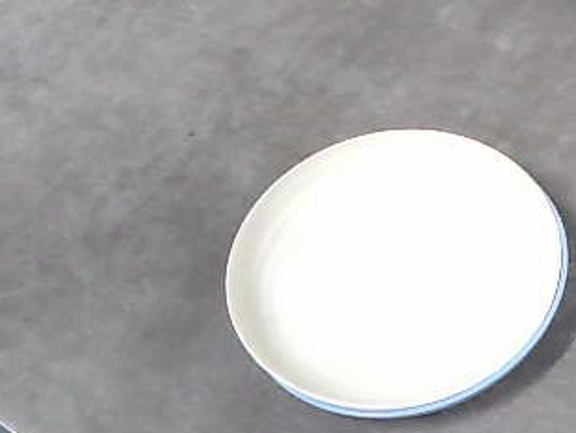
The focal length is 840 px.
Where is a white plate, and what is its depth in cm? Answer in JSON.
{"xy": [396, 272], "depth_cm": 51.8}
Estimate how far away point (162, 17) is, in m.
0.738
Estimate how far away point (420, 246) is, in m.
0.524
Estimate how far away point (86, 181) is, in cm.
64.4
